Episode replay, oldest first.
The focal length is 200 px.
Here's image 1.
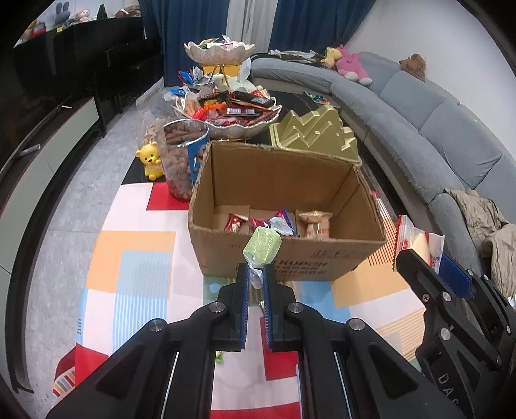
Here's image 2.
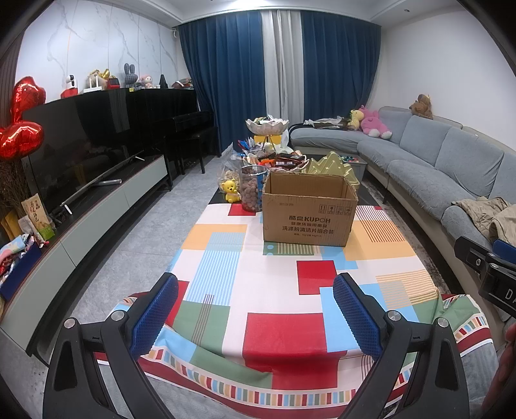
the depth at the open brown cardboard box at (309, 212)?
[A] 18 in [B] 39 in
A
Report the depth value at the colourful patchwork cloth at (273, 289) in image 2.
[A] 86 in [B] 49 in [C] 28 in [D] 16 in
D
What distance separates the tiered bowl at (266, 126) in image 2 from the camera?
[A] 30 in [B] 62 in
A
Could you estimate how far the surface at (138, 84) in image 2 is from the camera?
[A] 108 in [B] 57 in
B
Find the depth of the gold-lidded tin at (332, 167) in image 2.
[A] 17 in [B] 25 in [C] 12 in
B
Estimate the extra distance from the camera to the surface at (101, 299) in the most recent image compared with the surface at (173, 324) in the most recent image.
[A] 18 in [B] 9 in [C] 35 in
A
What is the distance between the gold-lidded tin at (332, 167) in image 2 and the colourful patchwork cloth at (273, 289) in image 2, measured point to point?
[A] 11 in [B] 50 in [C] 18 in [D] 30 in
C
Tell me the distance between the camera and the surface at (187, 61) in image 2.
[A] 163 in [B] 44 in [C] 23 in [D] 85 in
D
